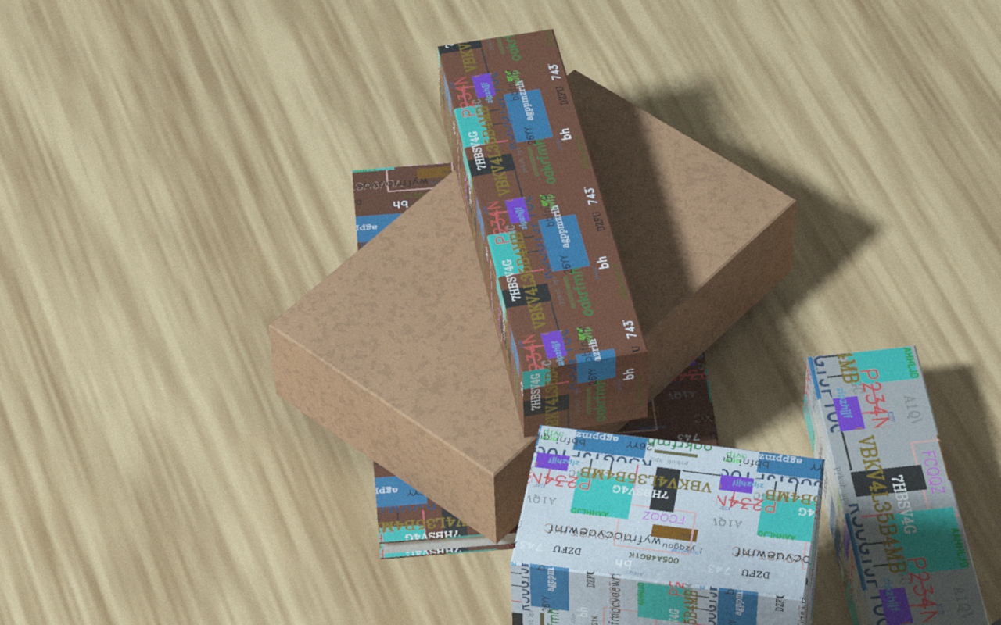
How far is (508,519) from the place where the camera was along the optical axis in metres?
1.296

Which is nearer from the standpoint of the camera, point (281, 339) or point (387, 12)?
point (281, 339)

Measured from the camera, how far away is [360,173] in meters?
1.434

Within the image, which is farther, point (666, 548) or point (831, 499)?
point (831, 499)

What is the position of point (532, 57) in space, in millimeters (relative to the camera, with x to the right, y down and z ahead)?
(13, -104, 1357)

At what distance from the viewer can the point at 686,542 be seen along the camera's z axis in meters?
1.110

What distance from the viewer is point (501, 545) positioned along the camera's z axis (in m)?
1.312

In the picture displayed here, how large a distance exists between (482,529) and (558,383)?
0.077 metres

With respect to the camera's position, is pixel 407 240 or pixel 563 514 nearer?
pixel 563 514

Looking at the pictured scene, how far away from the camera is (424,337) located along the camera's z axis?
1313mm

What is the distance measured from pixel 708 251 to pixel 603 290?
0.269 feet

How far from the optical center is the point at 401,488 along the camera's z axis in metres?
1.319

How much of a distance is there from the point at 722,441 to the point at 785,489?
222mm

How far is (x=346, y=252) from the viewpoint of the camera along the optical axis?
1.418 m

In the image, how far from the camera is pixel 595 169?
137.1 cm

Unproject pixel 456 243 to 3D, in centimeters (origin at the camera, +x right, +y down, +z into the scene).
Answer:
(-1.8, -2.8, 134.5)

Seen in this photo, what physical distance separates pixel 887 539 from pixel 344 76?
36.6 cm
